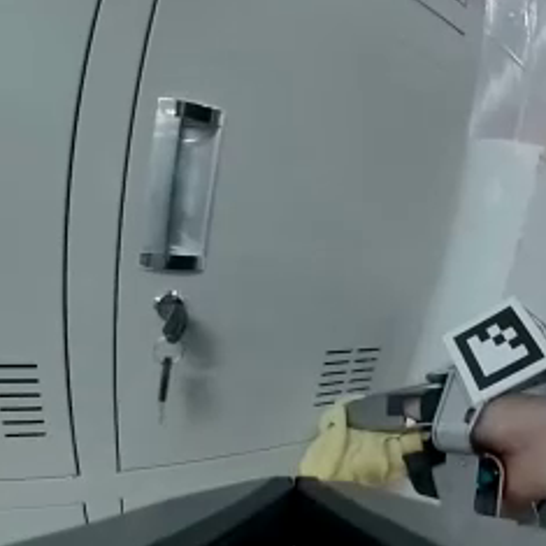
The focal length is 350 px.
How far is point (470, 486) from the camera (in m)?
0.217
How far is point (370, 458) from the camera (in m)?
0.297
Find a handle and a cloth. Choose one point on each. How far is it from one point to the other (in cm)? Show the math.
Handle: pixel (189, 128), depth ≈ 19.7 cm
Cloth: pixel (354, 456), depth ≈ 30.5 cm
Offset across the image ≈ 27.4 cm
Depth offset = 30.5 - 19.7 = 10.8 cm
Distance = √(offset across the image² + depth offset²) = √(27.4² + 10.8²) = 29.5 cm
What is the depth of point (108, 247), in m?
0.198
